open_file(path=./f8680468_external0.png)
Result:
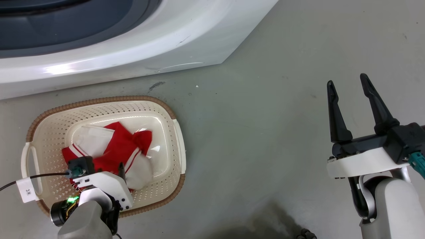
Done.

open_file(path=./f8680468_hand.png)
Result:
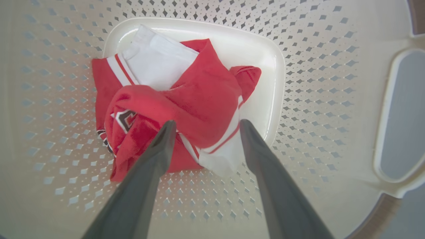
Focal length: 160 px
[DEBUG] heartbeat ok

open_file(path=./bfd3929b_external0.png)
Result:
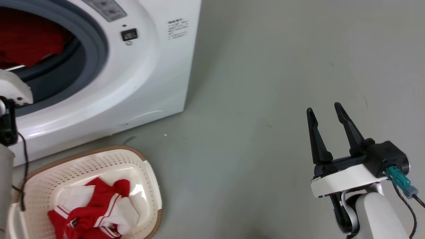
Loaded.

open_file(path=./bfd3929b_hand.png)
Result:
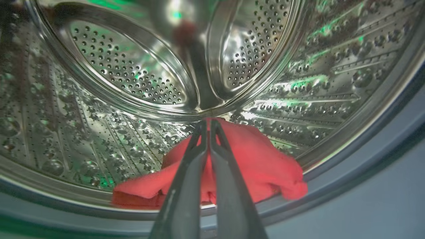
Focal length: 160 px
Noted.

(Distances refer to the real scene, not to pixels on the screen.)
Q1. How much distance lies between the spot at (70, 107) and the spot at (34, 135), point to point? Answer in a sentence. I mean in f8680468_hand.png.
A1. The distance from the spot at (70, 107) to the spot at (34, 135) is 42mm.

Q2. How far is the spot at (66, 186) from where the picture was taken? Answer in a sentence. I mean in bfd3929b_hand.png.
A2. The z-distance from the camera to the spot at (66, 186) is 151mm.

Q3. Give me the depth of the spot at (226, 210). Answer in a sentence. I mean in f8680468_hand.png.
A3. The camera sees the spot at (226, 210) at a depth of 164mm.

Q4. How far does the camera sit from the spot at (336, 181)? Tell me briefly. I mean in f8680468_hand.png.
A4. The depth of the spot at (336, 181) is 158mm.

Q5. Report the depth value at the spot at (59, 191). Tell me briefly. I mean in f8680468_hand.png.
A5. The spot at (59, 191) sits 129mm from the camera.

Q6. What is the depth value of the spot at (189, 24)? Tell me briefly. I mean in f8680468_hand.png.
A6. The spot at (189, 24) appears at a camera distance of 222mm.

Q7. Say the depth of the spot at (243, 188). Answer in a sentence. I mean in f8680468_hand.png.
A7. The z-distance from the camera to the spot at (243, 188) is 195mm.

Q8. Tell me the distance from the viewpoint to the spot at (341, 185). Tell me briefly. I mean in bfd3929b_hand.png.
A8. The depth of the spot at (341, 185) is 141mm.

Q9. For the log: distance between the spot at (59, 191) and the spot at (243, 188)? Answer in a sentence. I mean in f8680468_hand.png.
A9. The actual distance between the spot at (59, 191) and the spot at (243, 188) is close to 179mm.

